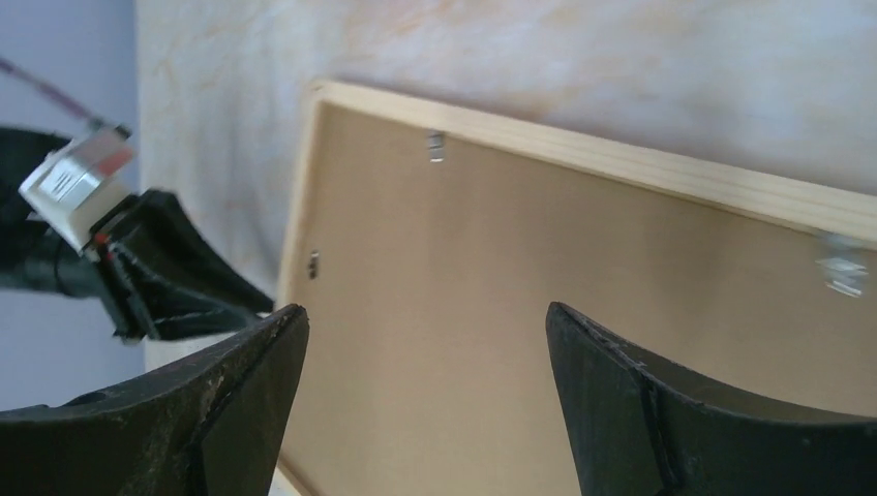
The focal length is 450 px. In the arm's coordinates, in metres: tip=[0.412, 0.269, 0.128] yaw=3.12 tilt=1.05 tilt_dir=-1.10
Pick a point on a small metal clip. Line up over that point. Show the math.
Small metal clip: at (845, 268)
Where the gripper would land: (562, 291)
Offset right in the image ~ 0.111 m
Offset up in the image ~ 0.014 m
Image right, in the arm's axes = (cos(yaw), sin(yaw)) = (cos(3.12), sin(3.12)) = (-1.000, 0.022)
Image up, in the arm's axes = (-sin(yaw), cos(yaw)) = (-0.022, -1.000)
Move = offset right * image right + offset up * image up = 0.111 * (-1.000, 0.022) + 0.014 * (-0.022, -1.000) = (-0.111, -0.012) m
Goal = tip + move = (0.412, 0.269) + (-0.111, -0.012) = (0.301, 0.257) m
Length of the move = sqrt((-0.111)**2 + (-0.012)**2) = 0.112 m
Already lined up (within 0.02 m)? 0.112 >= 0.02, so no
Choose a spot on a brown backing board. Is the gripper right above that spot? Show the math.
Brown backing board: at (476, 237)
Where the gripper would land: (562, 291)
Offset right in the image ~ -0.053 m
Offset up in the image ~ 0.030 m
Image right, in the arm's axes = (cos(yaw), sin(yaw)) = (cos(3.12), sin(3.12)) = (-1.000, 0.022)
Image up, in the arm's axes = (-sin(yaw), cos(yaw)) = (-0.022, -1.000)
Move = offset right * image right + offset up * image up = -0.053 * (-1.000, 0.022) + 0.030 * (-0.022, -1.000) = (0.052, -0.031) m
Goal = tip + move = (0.412, 0.269) + (0.052, -0.031) = (0.464, 0.238) m
Length of the move = sqrt(0.052**2 + (-0.031)**2) = 0.061 m
Lined up (within 0.02 m)? 0.061 >= 0.02, so no
